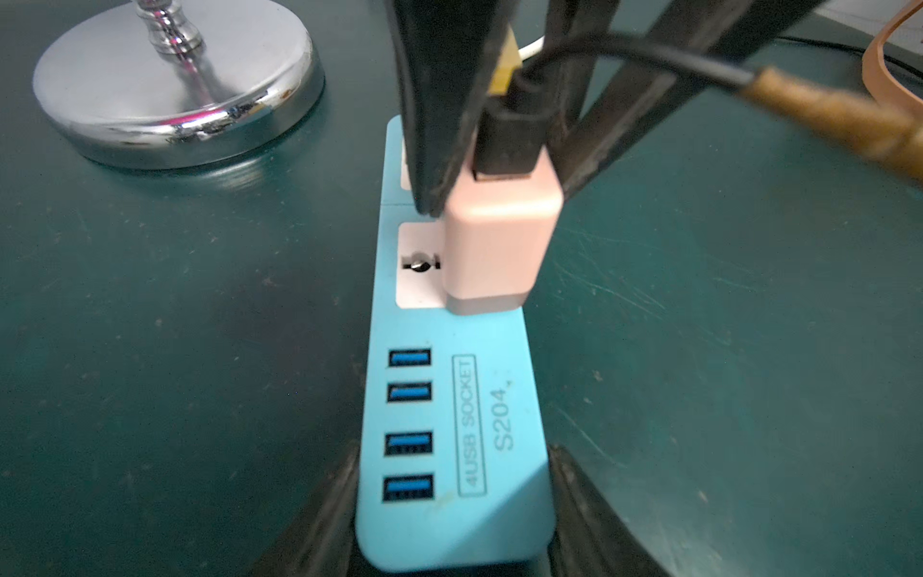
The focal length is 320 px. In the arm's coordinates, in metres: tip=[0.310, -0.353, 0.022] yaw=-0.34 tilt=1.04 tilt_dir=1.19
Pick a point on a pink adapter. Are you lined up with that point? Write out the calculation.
Pink adapter: at (494, 240)
Going straight down, the gripper lands at: (457, 465)
Gap right in the picture ~ 0.006 m
Gap up in the picture ~ 0.039 m
Picture right, in the arm's axes = (cos(yaw), sin(yaw)) = (cos(-0.34), sin(-0.34)) = (0.943, -0.333)
Picture up, in the arm's axes = (-sin(yaw), cos(yaw)) = (0.333, 0.943)
Move = gap right * picture right + gap up * picture up = 0.006 * (0.943, -0.333) + 0.039 * (0.333, 0.943) = (0.019, 0.035) m
New position = tip + move = (0.310, -0.353) + (0.019, 0.035) = (0.329, -0.318) m
Length of the move = sqrt(0.019**2 + 0.035**2) = 0.040 m
Lined up (within 0.02 m)? 0.040 >= 0.02, so no
